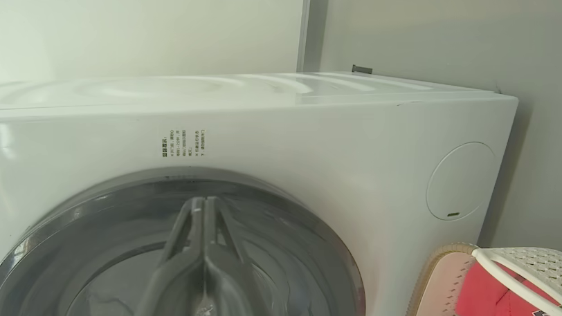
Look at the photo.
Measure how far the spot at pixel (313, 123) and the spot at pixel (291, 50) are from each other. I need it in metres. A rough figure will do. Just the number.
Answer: 0.64
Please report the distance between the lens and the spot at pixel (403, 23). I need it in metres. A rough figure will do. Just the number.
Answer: 0.75
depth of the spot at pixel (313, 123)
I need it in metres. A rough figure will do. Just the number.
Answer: 0.41
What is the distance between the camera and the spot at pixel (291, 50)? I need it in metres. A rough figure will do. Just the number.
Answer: 1.00
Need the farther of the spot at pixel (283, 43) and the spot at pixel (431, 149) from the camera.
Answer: spot at pixel (283, 43)
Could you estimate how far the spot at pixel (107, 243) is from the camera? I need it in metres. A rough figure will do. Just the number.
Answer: 0.35
